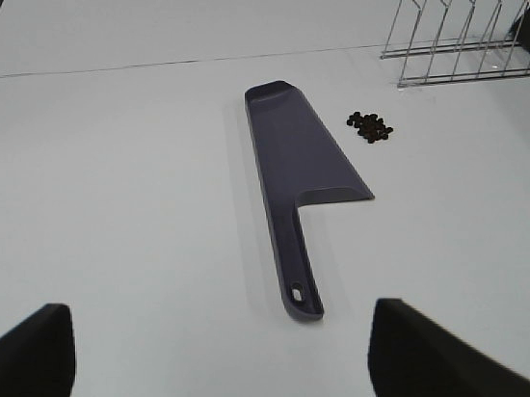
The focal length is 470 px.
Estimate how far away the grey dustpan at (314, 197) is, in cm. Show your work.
Physical span ≈ 11.4 cm
Edge pixels: (265, 207), (367, 187)
Span in pixels = √((367 - 265)² + (207 - 187)²) = 104 px
Distance = focal length × physical span / span in pixels = 470 × 11.4 / 104 = 51.5 cm
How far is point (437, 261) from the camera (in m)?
0.443
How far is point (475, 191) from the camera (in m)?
0.506
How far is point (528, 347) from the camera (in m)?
0.378
